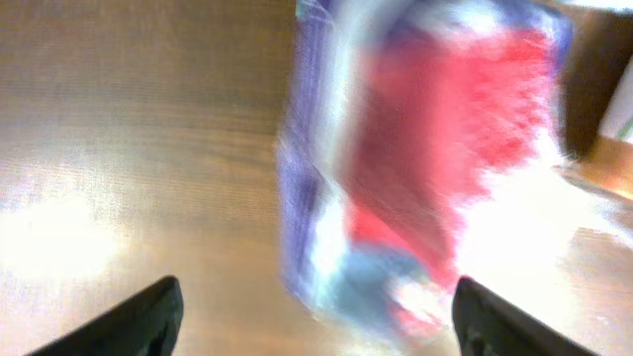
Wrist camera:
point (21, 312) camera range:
28 centimetres
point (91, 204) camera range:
23 centimetres
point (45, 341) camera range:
29 centimetres
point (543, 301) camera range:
25 centimetres
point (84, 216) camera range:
23 centimetres
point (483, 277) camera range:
24 centimetres
